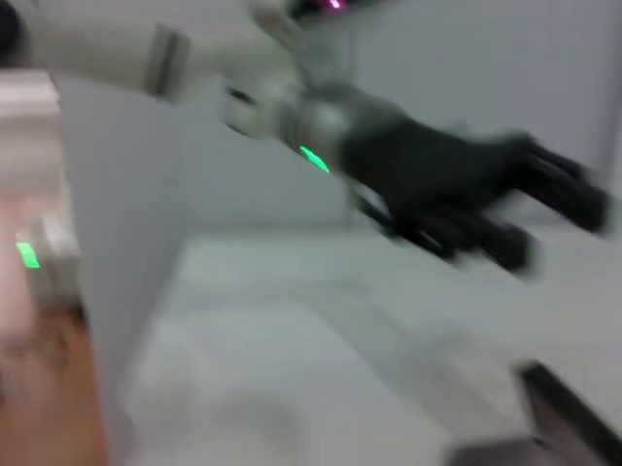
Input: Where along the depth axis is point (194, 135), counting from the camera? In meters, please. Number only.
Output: 0.781
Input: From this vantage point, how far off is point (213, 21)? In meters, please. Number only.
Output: 0.733
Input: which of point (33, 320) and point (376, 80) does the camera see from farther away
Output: point (33, 320)
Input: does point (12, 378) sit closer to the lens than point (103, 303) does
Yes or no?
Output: no
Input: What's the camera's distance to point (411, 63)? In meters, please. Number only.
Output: 0.765
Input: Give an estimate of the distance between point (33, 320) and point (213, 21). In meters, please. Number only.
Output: 1.608
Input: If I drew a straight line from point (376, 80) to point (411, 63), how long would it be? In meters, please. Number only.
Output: 0.049
